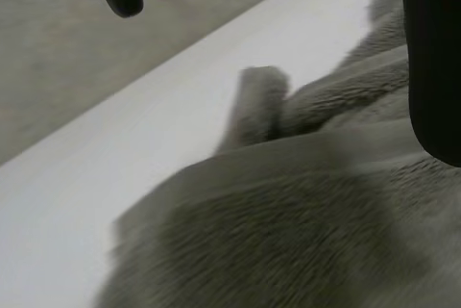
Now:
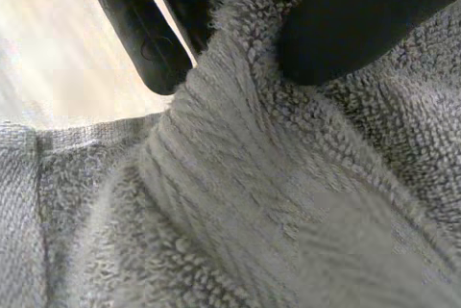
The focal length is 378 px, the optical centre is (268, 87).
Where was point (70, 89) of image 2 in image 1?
out of view
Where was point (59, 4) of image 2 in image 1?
out of view
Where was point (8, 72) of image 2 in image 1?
out of view
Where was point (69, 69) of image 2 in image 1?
out of view
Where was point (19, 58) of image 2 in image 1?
out of view
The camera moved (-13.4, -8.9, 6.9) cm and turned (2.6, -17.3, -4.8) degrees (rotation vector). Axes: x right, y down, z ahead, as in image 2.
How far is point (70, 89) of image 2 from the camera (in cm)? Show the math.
In image 1: out of view, so can't triangulate
Estimated depth ~ 52.4 cm
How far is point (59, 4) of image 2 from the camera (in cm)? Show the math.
In image 1: out of view, so can't triangulate
Estimated depth ~ 50.4 cm
